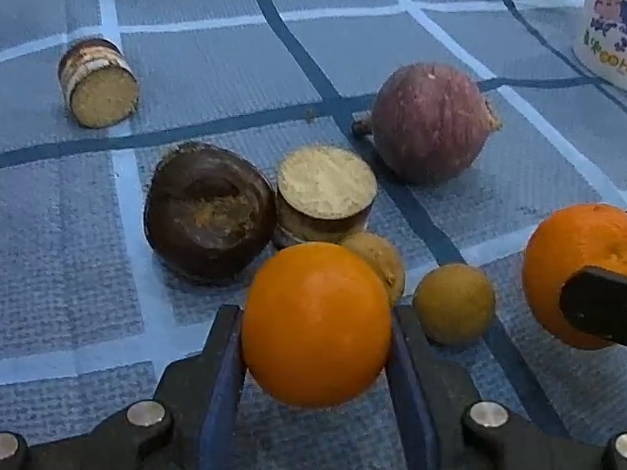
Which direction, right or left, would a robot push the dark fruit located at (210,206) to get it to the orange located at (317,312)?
right
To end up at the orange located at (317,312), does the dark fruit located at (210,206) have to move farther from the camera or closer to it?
closer
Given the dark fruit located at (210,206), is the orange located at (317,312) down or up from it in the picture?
down
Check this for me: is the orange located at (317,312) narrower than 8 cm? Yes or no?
yes
